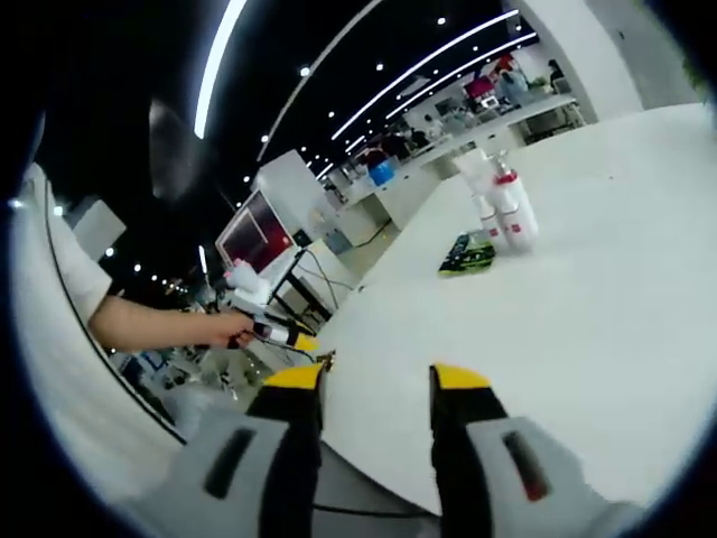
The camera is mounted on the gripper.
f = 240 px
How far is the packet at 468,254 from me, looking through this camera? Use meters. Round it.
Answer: About 0.4 m
